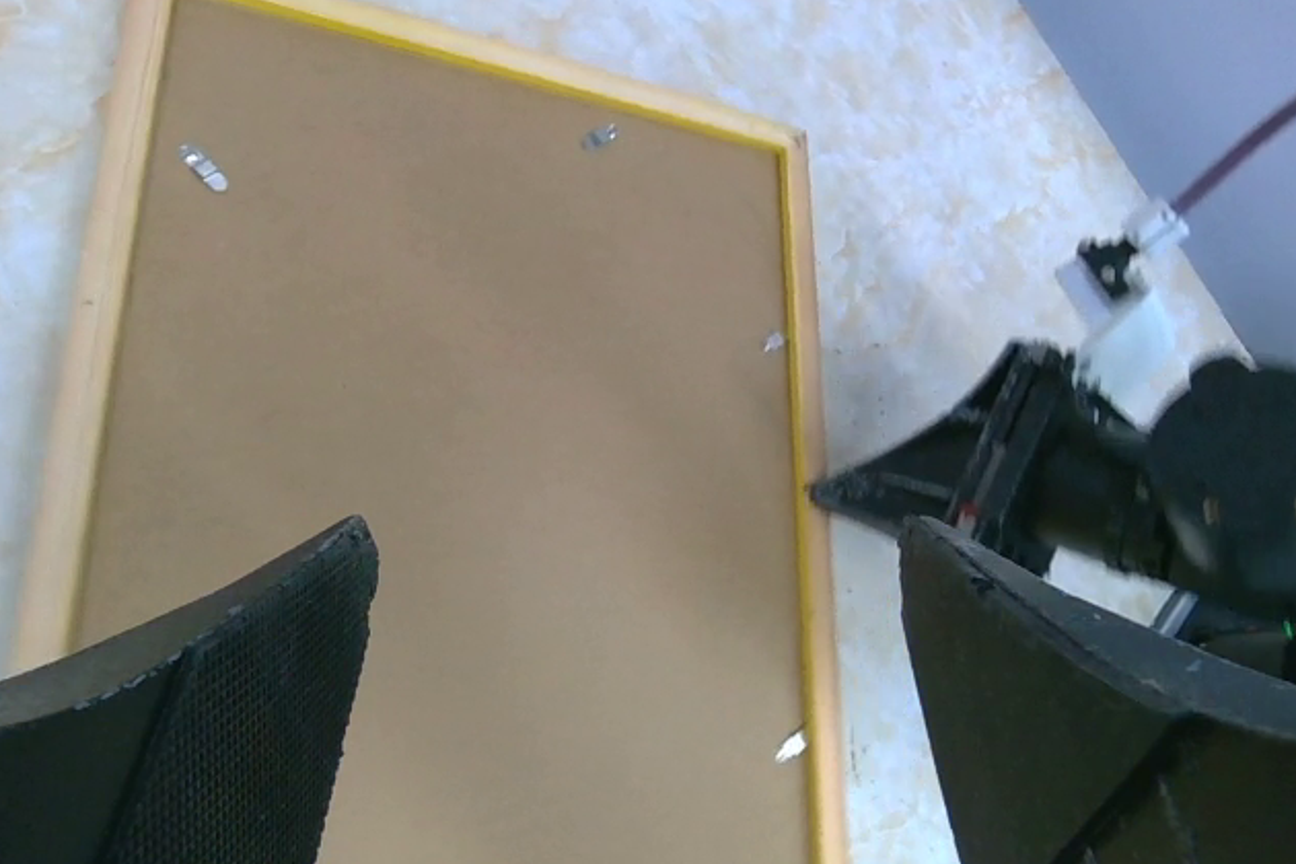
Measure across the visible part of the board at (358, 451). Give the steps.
Actual size ≈ 34.3 cm
Opposite edges: (58, 399), (826, 532)
Size in pixels = sqrt((826 - 58)^2 + (532 - 399)^2) = 779 px
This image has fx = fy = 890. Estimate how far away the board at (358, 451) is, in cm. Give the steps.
Depth = focal length * actual size / size in pixels = 890 * 34.3 / 779 = 39.2 cm
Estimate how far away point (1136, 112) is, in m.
0.683
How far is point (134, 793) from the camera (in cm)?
7.6
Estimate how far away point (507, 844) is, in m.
0.354
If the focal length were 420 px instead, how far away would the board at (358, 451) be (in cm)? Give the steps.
Depth = focal length * actual size / size in pixels = 420 * 34.3 / 779 = 18.5 cm
